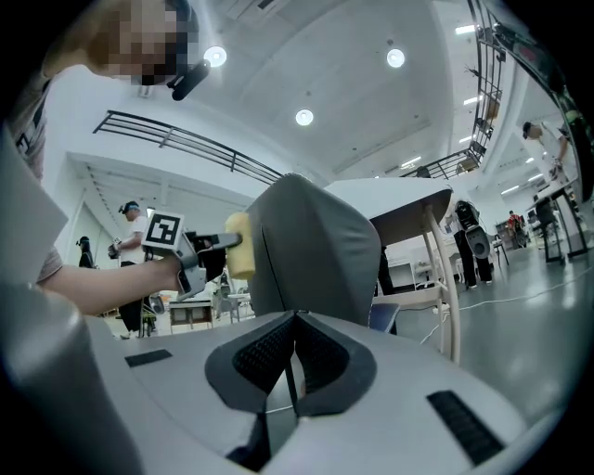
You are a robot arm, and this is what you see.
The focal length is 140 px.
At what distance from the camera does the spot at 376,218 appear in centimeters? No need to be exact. 39cm.
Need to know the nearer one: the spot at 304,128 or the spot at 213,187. The spot at 213,187.
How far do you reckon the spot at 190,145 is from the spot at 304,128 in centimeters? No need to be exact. 416cm.
